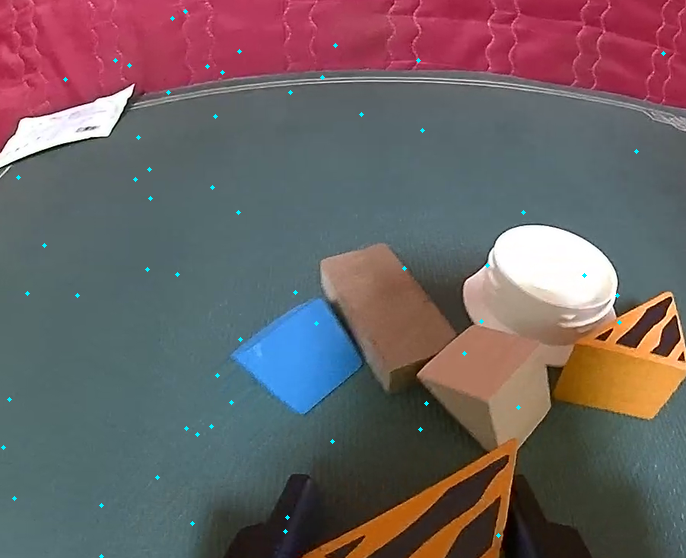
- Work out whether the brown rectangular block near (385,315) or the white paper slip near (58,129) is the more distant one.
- The farther one is the white paper slip.
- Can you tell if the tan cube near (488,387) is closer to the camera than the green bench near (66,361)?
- yep
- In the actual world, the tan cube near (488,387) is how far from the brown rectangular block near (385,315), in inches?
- 1.8 inches
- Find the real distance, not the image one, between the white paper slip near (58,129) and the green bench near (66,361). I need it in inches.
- 12.6 inches or so.
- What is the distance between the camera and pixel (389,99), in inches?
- Pixel (389,99) sits about 14.4 inches away.
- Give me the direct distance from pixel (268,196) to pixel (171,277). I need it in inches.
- It comes to 2.9 inches.
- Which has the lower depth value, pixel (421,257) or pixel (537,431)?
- Going with pixel (537,431).
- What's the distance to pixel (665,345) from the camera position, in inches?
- Its depth is about 4.8 inches.
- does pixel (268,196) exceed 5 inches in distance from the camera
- yep
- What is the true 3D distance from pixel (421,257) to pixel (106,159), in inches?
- 10.0 inches or so.
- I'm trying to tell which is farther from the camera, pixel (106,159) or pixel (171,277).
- Pixel (106,159), it's more distant.
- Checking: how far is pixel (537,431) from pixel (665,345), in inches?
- 2.0 inches
